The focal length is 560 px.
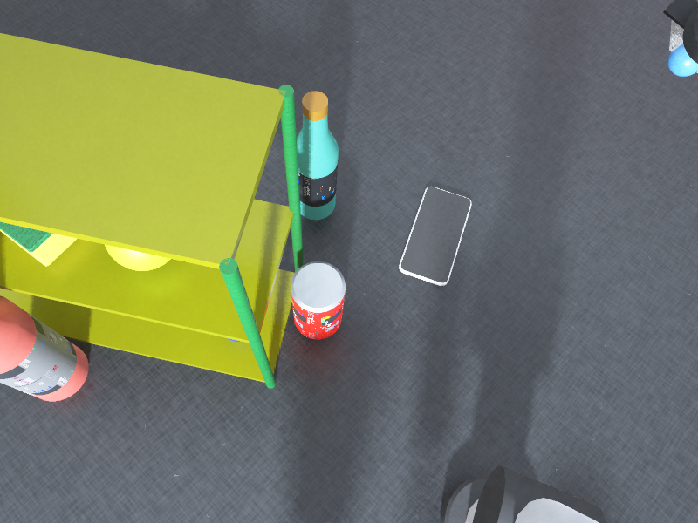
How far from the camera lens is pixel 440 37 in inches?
39.57

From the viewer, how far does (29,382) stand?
0.625 meters

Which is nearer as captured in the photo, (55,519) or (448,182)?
(55,519)

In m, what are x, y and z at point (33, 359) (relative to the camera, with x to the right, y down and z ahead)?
(-0.338, 0.105, 0.599)

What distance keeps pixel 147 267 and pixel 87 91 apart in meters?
0.177

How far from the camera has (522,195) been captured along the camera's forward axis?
2.876 feet

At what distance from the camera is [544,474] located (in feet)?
2.324

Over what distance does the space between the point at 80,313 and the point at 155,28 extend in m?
0.529

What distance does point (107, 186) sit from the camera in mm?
404

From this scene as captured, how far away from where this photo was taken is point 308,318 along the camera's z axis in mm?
683

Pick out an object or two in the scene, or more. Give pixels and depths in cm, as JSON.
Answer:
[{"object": "can", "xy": [318, 299], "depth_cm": 65.9}, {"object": "ball", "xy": [681, 63], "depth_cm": 59.7}, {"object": "phone", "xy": [435, 236], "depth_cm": 83.0}, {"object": "bottle", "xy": [317, 159], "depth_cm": 70.4}]

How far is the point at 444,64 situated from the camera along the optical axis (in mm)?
979

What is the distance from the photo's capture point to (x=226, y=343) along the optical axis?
0.746 m

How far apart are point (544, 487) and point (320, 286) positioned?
0.317m

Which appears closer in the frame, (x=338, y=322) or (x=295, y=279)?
(x=295, y=279)

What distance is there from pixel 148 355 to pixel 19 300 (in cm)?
19.6

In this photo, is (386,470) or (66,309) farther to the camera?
(66,309)

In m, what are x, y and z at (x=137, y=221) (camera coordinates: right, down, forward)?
(-0.149, -0.028, 0.394)
